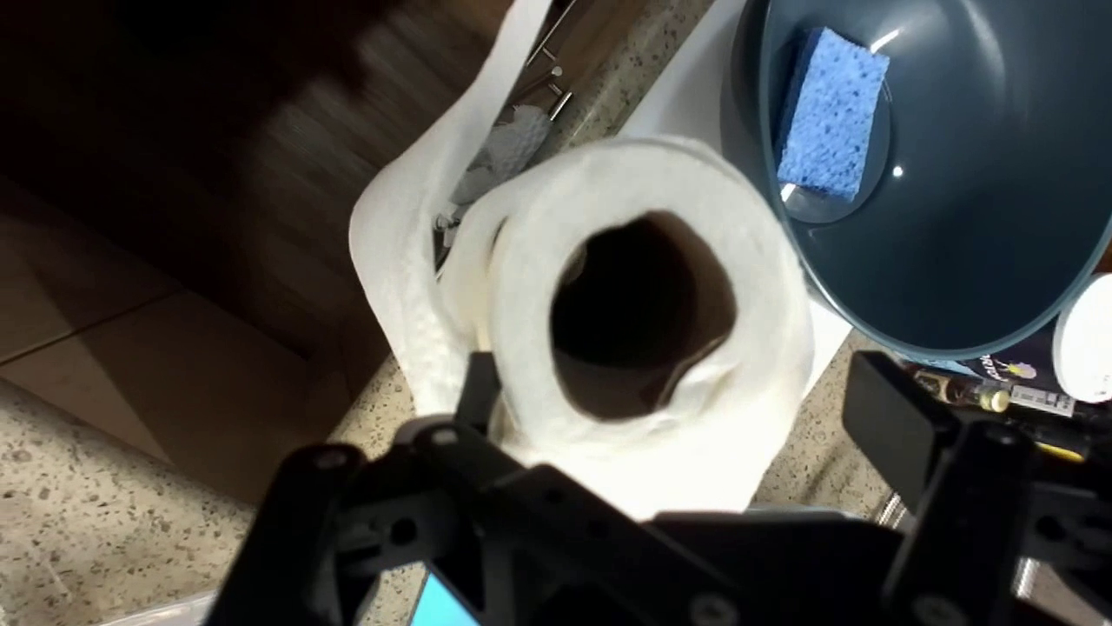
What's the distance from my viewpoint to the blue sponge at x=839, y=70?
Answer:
0.443 m
